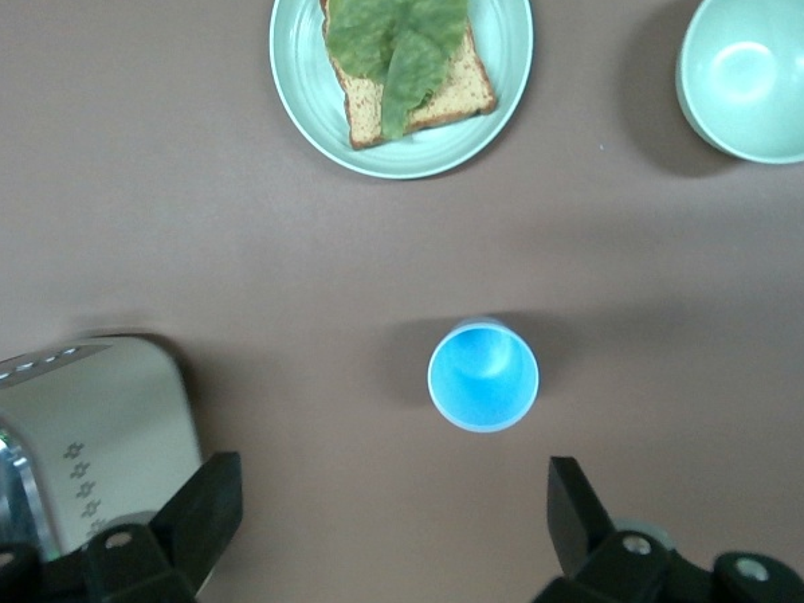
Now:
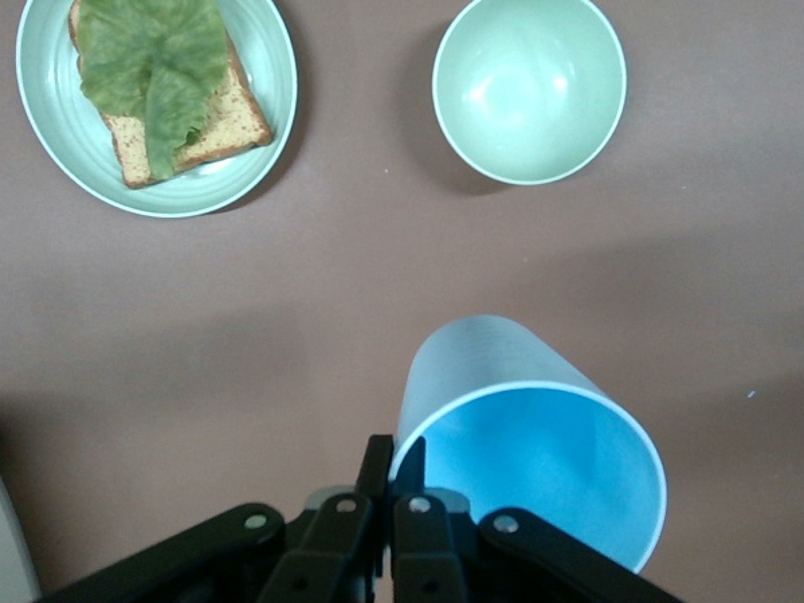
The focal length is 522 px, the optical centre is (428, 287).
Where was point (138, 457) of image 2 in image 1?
[318, 417]
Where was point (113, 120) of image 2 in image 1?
[348, 81]
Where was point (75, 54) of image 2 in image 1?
[321, 18]
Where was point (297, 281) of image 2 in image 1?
[498, 253]
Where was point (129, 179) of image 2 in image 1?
[355, 139]
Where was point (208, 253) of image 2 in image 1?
[413, 218]
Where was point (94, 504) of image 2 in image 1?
[270, 459]
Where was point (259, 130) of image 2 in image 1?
[488, 97]
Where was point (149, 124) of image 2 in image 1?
[389, 84]
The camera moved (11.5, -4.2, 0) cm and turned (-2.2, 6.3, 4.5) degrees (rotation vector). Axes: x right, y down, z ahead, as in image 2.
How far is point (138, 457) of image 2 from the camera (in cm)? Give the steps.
Same point in image 1: (318, 417)
Lens distortion: small
Corrected for the turn = (318, 417) rotated by (2.2, -6.3, -4.5) degrees = (268, 410)
Parallax in x = 268 - 138 = 130 px
Pixels from centre = 268 - 428 = -160 px
Depth = (focal length * move right - pixels from centre * move ahead) / parallax = (522 * 11.5 - (-160) * 0) / 130 = (6003 - 0) / 130 = 6003 / 130 = 46.2 cm
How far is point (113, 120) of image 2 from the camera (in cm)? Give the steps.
Same point in image 1: (348, 81)
Lens distortion: small
Corrected for the turn = (348, 81) rotated by (2.2, -6.3, -4.5) degrees = (269, 61)
Parallax in x = 269 - 113 = 156 px
Pixels from centre = 269 - 428 = -159 px
Depth = (focal length * move right - pixels from centre * move ahead) / parallax = (522 * 11.5 - (-159) * 0) / 156 = (6003 - 0) / 156 = 6003 / 156 = 38.5 cm
